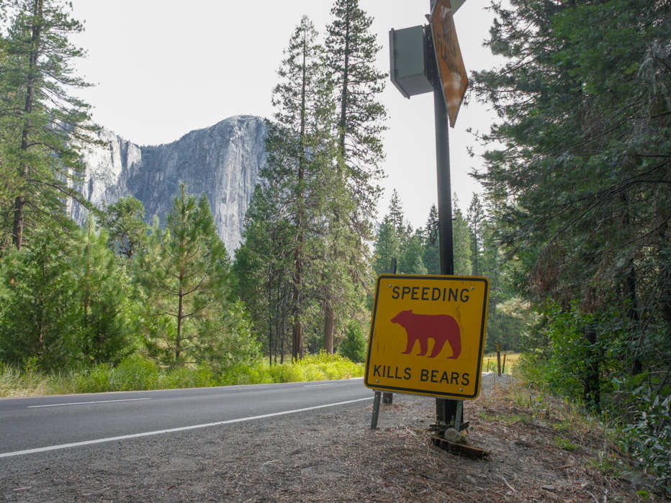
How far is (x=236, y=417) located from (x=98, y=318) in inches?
344

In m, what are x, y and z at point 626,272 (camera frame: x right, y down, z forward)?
(3.31, 0.24, 4.73)

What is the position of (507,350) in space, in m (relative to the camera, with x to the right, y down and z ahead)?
(27.40, 15.83, 66.42)

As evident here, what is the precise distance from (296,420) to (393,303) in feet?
8.61

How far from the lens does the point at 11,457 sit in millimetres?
3595

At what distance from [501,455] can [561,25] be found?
6283 mm

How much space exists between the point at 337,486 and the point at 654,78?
4.39 m

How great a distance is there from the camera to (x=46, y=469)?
3.18 m

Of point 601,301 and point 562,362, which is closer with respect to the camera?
point 601,301

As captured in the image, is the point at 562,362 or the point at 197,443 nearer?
the point at 197,443

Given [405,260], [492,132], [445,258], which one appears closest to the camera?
[445,258]

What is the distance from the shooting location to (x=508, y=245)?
26.4ft

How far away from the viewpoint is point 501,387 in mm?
9019

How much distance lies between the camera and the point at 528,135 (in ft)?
30.6

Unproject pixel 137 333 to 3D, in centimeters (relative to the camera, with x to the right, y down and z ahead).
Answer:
(-650, 269, 1390)

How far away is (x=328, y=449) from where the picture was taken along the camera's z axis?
11.7ft

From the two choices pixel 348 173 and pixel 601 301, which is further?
pixel 348 173

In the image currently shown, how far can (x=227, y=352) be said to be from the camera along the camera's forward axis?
15423mm

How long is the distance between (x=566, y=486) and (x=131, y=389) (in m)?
11.0

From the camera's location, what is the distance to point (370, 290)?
934 inches

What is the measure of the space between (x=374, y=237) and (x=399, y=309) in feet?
67.0

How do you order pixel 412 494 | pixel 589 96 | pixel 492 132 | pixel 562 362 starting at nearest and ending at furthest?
pixel 412 494 < pixel 589 96 < pixel 562 362 < pixel 492 132

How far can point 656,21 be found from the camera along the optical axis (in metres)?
5.02
